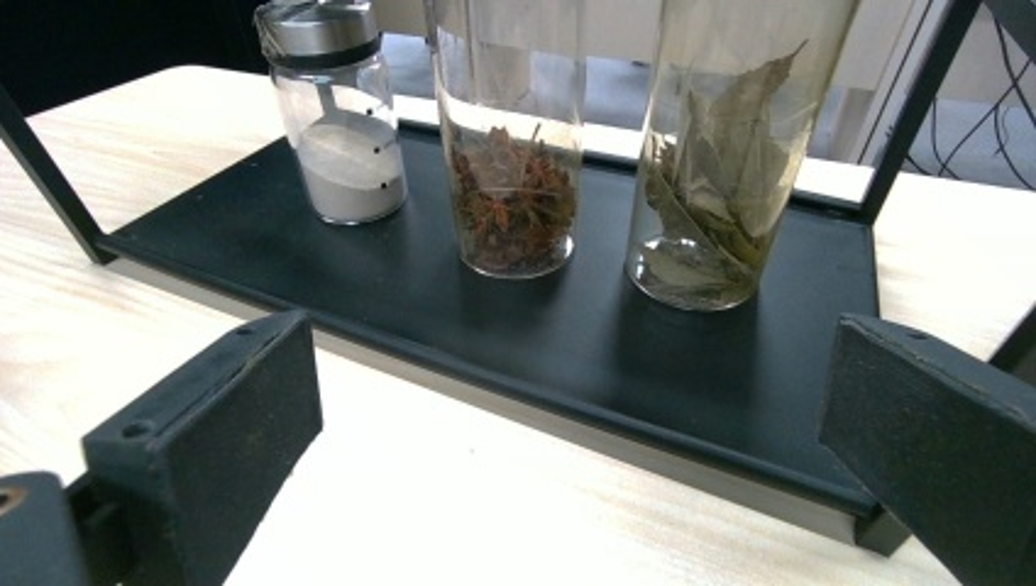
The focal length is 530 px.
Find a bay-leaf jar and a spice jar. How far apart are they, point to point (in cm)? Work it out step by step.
Bay-leaf jar: at (719, 157), depth ~ 19.8 cm
Spice jar: at (514, 147), depth ~ 22.0 cm
Offset in the image plane ~ 7.7 cm
Depth offset = 22.0 - 19.8 = 2.2 cm
Distance = sqrt(offset in the image plane**2 + depth offset**2) = sqrt(7.7**2 + 2.2**2) = 8.0 cm
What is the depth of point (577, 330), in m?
0.24
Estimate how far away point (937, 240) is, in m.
0.30
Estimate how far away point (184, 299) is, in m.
0.27
